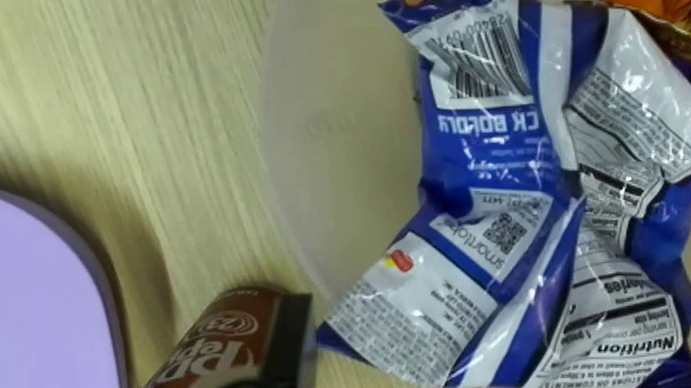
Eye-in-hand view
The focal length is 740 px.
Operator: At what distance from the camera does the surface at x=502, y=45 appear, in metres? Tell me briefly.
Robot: Seen from the camera, the surface at x=502, y=45 lies at a depth of 0.204 m.
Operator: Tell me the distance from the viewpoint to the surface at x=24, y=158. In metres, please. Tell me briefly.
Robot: Looking through the camera, the surface at x=24, y=158 is about 0.340 m away.
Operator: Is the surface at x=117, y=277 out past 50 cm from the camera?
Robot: Nope.
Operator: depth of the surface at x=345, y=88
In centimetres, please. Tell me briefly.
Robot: The estimated depth of the surface at x=345, y=88 from the camera is 25.6 cm.
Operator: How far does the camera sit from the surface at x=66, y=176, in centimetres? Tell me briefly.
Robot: The surface at x=66, y=176 is at a depth of 34.0 cm.
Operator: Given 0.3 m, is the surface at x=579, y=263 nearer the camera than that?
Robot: Yep.
